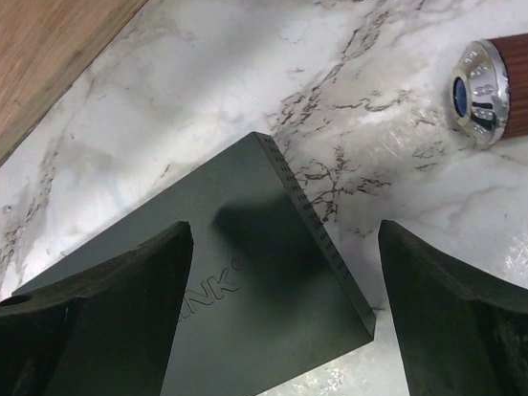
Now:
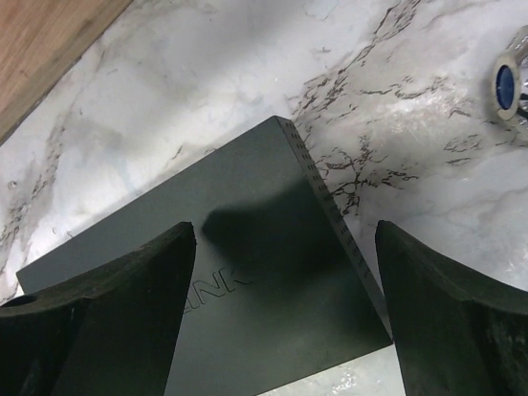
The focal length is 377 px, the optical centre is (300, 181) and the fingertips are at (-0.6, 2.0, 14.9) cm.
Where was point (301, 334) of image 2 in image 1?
[287, 336]
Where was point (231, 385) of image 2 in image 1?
[223, 389]
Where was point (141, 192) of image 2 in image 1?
[131, 210]
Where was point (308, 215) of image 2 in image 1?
[288, 222]
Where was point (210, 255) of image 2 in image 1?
[199, 265]
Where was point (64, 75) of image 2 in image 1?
[56, 102]
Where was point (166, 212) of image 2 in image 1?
[156, 226]
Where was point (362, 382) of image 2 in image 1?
[348, 382]
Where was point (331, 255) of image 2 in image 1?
[311, 259]
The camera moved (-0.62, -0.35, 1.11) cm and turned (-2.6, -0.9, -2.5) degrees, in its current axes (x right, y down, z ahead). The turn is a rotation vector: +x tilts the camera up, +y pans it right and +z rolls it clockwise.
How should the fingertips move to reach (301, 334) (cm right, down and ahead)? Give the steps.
In image 1: (287, 336)
Lens distortion: small
With the camera's turn undone = (287, 336) rotated by (2.6, 0.9, 2.5) degrees = (287, 316)
Parallax in y = 316 - 334 = -18 px
Pixels from centre = 316 - 181 = 135 px
Depth = (focal length * move down - pixels from centre * move ahead) / parallax = (377 * (-0.35) - 135 * 1.11) / (-18) = (-131.95 - 149.85) / (-18) = -281.8 / (-18) = 15.7 cm
Right of the camera = (x - centre x) * depth / focal length = (301 - 300) * 15.7 / 377 = 0.0 cm
Down from the camera = (y - centre y) * depth / focal length = (334 - 181) * 15.7 / 377 = 6.4 cm
From the fingertips = (right, down, depth) - fingertips = (0.0, 6.4, 15.7) - (-0.6, 2.0, 14.9) = (0.6, 4.4, 0.8) cm
Would the fingertips close on that exact spot? no
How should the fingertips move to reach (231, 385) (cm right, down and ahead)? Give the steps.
In image 1: (223, 389)
Lens distortion: small
With the camera's turn undone = (223, 389) rotated by (2.6, 0.9, 2.5) degrees = (222, 363)
Parallax in y = 363 - 385 = -22 px
Pixels from centre = 363 - 181 = 182 px
Depth = (focal length * move down - pixels from centre * move ahead) / parallax = (377 * (-0.35) - 182 * 1.11) / (-22) = (-131.95 - 202.02) / (-22) = -333.97 / (-22) = 15.2 cm
Right of the camera = (x - centre x) * depth / focal length = (231 - 300) * 15.2 / 377 = -2.8 cm
Down from the camera = (y - centre y) * depth / focal length = (385 - 181) * 15.2 / 377 = 8.2 cm
From the fingertips = (right, down, depth) - fingertips = (-2.8, 8.2, 15.2) - (-0.6, 2.0, 14.9) = (-2.2, 6.2, 0.3) cm
Would the fingertips close on that exact spot? no
